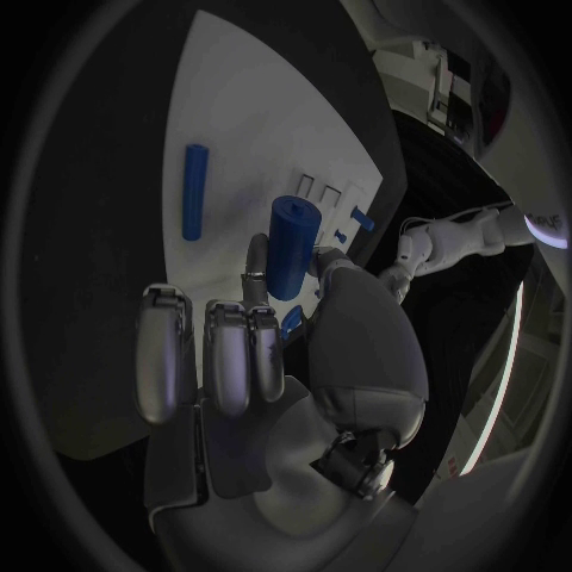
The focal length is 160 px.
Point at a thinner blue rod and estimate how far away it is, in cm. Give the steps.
Location: (193, 192)
Endpoints: (189, 241), (197, 145)
Apparent size = √((197 - 189)² + (241 - 145)²) = 96 px
Physical size ≈ 5.2 cm
Depth = focal length · physical size / apparent size = 160 · 5.2 / 96 = 8.7 cm
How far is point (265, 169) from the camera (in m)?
0.125
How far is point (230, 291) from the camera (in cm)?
17.0
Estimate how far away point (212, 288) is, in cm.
15.2
